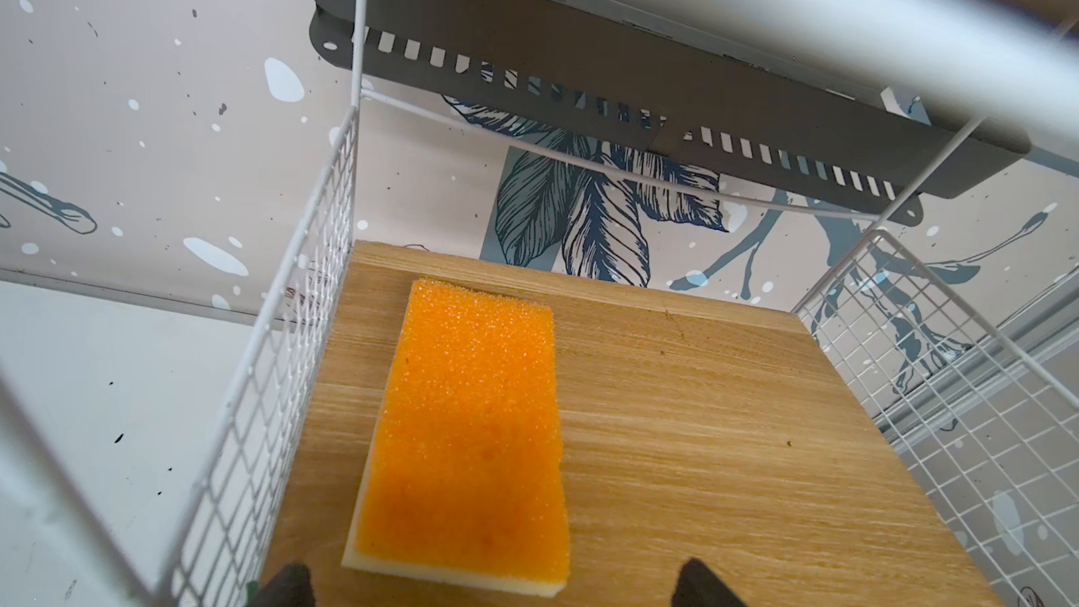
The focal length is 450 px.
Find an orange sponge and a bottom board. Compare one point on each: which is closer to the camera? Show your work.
Orange sponge: at (459, 509), depth ≈ 14.3 cm
Bottom board: at (728, 459), depth ≈ 20.6 cm
Depths: 14.3 < 20.6
Answer: orange sponge
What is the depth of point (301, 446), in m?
0.16
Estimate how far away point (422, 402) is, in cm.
16.5
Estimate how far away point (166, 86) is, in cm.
38.0
